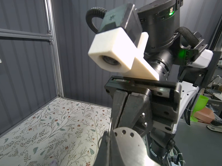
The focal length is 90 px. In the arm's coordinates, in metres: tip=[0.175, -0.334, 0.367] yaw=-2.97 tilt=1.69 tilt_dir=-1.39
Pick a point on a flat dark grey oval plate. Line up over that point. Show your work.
Flat dark grey oval plate: at (127, 143)
Spot straight below the gripper: (108, 135)
Error right in the image ~ 0.020 m
Error up in the image ~ -0.003 m
Image right, in the arm's axes = (cos(yaw), sin(yaw)) = (cos(-2.97), sin(-2.97)) = (-0.985, -0.171)
Image up, in the arm's axes = (-sin(yaw), cos(yaw)) = (0.171, -0.985)
Move = error right * image right + error up * image up = 0.020 * (-0.985, -0.171) + (-0.003) * (0.171, -0.985) = (-0.020, 0.000) m
New position = tip + move = (0.175, -0.334) + (-0.020, 0.000) = (0.155, -0.334) m
Length of the move = sqrt((-0.020)**2 + 0.000**2) = 0.02000 m
Lined up to begin with (within 0.02 m)? 0.02000 >= 0.02, so no
